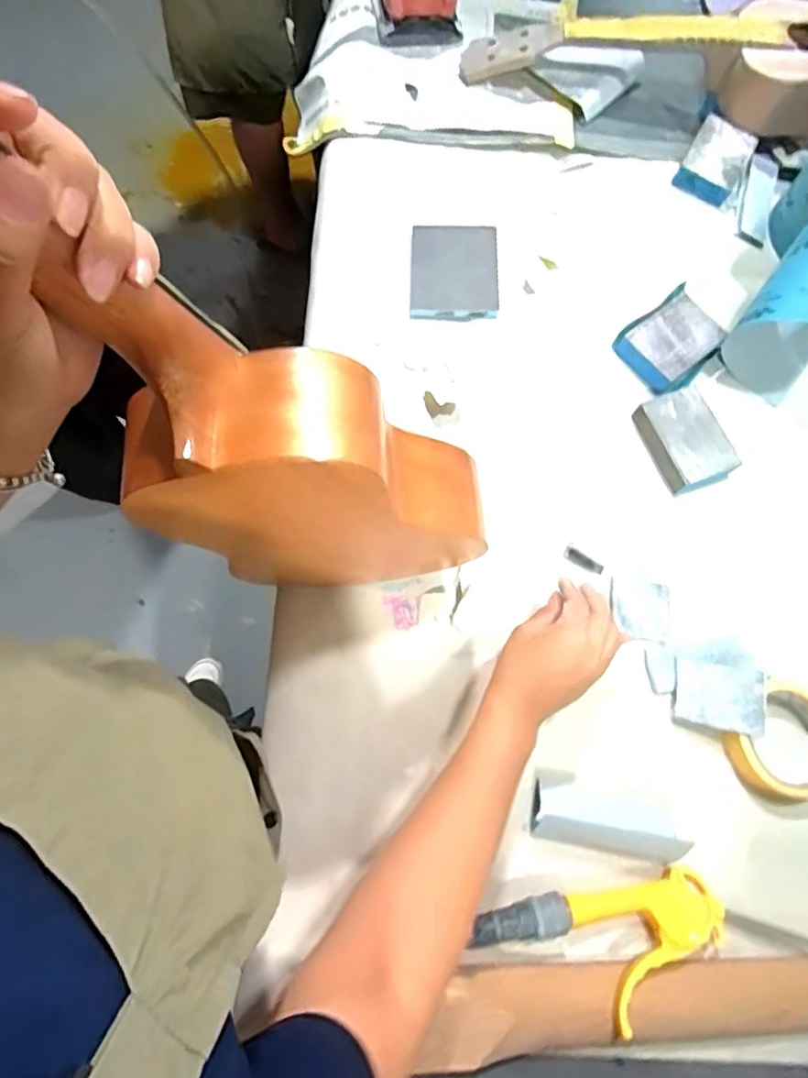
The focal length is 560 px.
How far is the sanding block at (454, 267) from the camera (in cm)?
63.3
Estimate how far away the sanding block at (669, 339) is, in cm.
61.7
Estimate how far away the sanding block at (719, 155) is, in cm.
70.3
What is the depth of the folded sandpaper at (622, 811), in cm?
46.0
